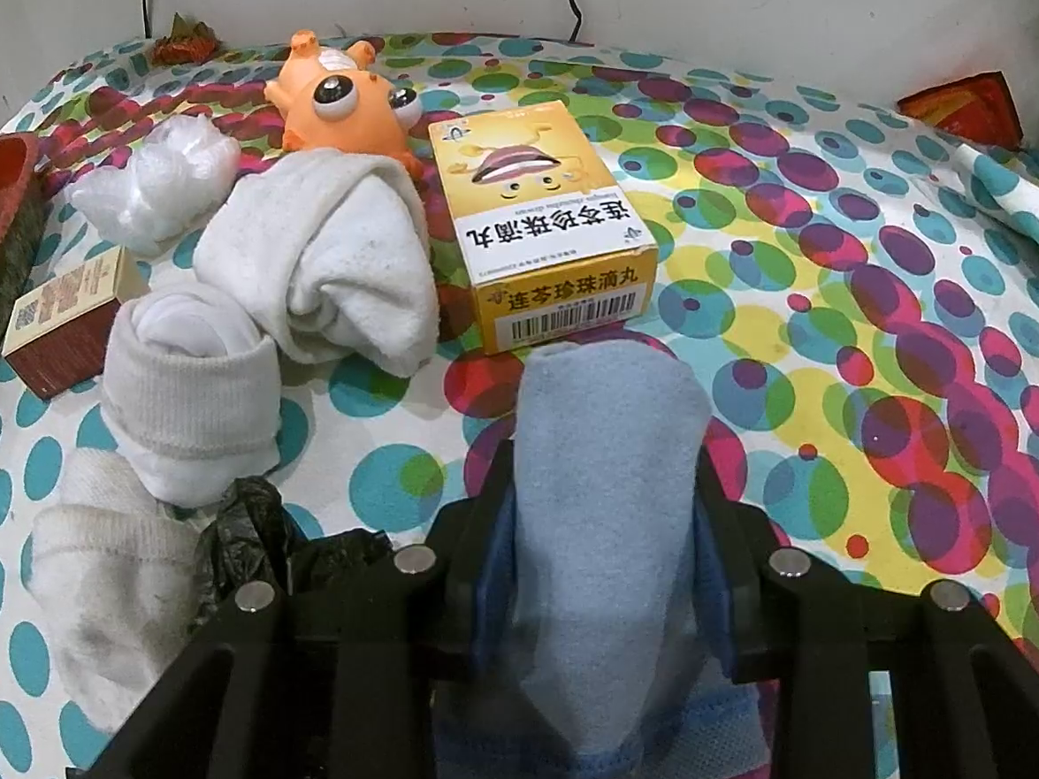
**In pixel coordinates with the origin at the top-left and y increasing downward, which has the larger y value: the orange toy or the light blue sock at <610, 498>?**
the light blue sock

**Were the wrist camera rolled upside down about its lens axis, would the orange toy show up to the right or left of the light blue sock at <610, 498>?**
right

**When rendering a z-buffer whose values increase with distance from the camera, which has the larger value, the light blue sock at <610, 498> or the orange toy?**
the orange toy

**Which way should I push the light blue sock at <610, 498> to get it closer to the orange toy: right or left, from the camera's view?**
left

